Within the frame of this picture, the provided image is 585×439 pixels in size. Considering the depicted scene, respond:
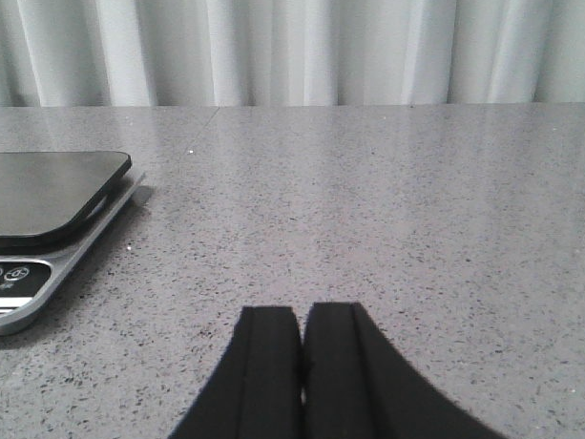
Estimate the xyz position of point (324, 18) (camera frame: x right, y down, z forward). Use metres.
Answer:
(0.044, -0.270, 0.632)

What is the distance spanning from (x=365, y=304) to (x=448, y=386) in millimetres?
65

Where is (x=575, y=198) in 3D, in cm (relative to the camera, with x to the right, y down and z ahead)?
(22.8, -1.7, 38.2)

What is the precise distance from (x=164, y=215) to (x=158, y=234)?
1.27 inches

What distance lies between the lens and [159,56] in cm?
67.4

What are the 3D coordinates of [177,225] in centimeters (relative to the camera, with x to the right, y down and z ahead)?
(-8.7, 0.5, 35.2)

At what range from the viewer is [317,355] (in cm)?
9.2

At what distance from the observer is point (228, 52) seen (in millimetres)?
654

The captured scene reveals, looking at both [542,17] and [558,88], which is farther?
[558,88]

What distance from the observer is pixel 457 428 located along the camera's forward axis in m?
0.07

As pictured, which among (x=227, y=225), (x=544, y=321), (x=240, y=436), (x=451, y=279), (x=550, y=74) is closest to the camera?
(x=240, y=436)

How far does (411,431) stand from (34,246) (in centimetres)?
27.4

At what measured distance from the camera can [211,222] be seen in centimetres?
35.6

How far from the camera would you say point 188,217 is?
36.5 centimetres

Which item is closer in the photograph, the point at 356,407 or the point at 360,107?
the point at 356,407

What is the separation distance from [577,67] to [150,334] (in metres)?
0.69

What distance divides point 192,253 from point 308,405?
0.25 meters

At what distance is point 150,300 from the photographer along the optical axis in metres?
0.27

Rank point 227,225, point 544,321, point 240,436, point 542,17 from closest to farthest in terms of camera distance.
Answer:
point 240,436, point 544,321, point 227,225, point 542,17

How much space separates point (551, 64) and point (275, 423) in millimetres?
743

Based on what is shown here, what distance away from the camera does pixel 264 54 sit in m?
0.68

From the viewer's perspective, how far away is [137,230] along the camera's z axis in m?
0.35

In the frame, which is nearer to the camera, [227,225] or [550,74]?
[227,225]
